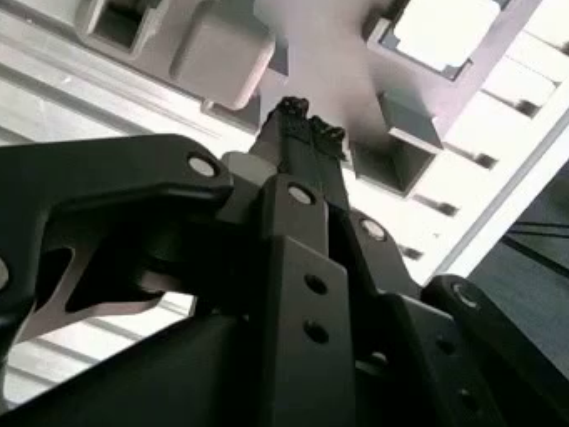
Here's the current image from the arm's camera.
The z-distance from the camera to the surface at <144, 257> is 107 millimetres.
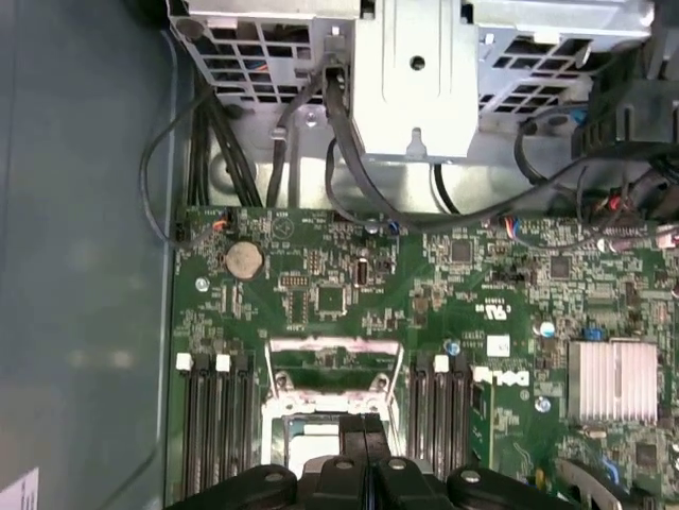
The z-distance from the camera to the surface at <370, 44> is 161 millimetres.
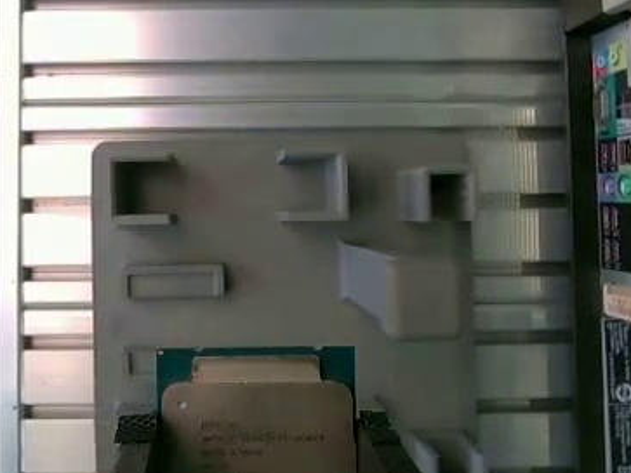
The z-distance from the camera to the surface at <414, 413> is 417 millimetres.
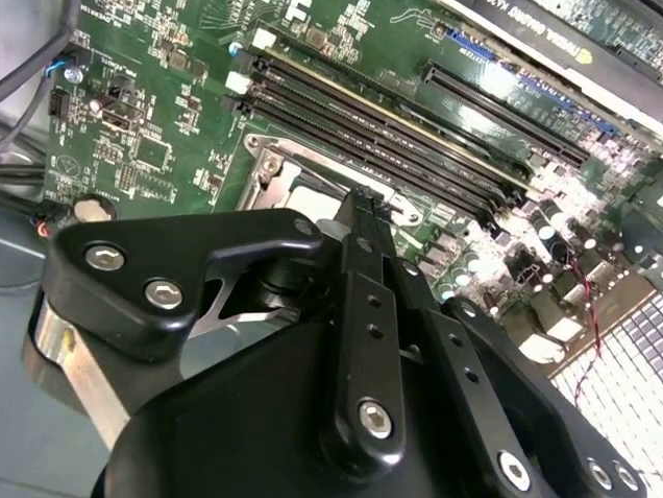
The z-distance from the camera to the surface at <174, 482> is 50 millimetres.
